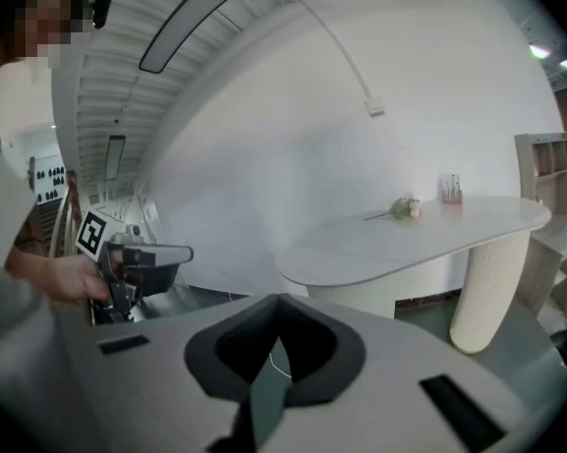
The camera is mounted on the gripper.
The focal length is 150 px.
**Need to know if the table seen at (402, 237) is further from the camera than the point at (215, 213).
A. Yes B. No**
B.

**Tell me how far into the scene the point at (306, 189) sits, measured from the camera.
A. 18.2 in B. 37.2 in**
B.

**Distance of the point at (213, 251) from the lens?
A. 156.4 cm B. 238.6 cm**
A.

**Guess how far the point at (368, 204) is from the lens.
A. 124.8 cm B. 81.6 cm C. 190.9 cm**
B.

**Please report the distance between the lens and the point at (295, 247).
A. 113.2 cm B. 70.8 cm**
B.

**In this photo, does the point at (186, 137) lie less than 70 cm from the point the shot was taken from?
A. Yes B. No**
B.

